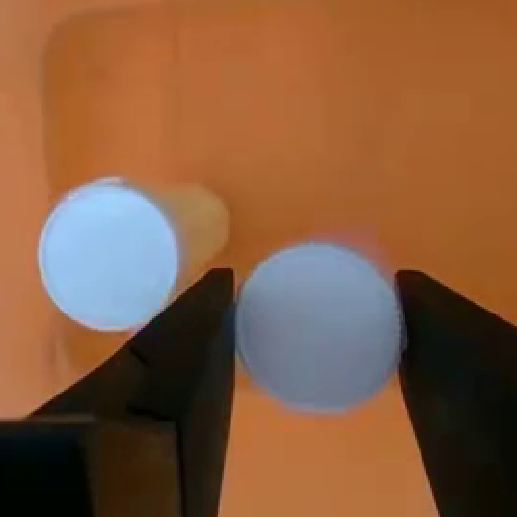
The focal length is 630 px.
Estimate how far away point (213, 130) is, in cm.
17.4
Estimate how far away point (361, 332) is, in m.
0.09
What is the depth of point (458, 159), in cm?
16.7
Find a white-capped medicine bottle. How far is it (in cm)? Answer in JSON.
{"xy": [315, 325], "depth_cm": 9.3}
